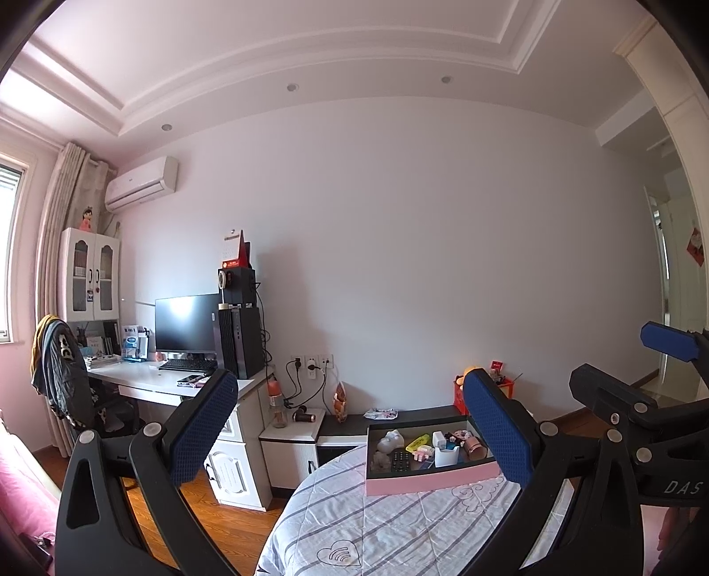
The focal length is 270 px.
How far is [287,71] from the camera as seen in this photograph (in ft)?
4.321

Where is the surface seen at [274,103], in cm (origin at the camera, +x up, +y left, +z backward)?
(141.9, 55.3, -165.0)

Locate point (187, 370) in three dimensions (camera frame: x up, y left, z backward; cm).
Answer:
(-47.6, 96.9, -139.5)

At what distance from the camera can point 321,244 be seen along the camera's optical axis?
5.360ft

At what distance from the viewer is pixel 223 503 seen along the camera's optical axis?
3.447 ft

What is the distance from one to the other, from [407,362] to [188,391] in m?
1.218

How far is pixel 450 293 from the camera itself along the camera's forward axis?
5.150 ft

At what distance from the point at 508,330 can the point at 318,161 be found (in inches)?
65.42

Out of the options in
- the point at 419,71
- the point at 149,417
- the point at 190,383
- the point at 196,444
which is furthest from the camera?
the point at 149,417

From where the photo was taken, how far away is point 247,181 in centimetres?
169.9

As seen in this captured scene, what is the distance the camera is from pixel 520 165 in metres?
1.584

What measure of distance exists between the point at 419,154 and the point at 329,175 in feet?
2.071

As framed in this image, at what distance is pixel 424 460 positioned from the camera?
1.718ft

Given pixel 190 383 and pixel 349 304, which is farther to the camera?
pixel 349 304

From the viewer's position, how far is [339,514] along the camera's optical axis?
0.375 metres

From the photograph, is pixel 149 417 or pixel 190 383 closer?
pixel 190 383

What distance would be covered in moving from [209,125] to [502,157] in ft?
7.592
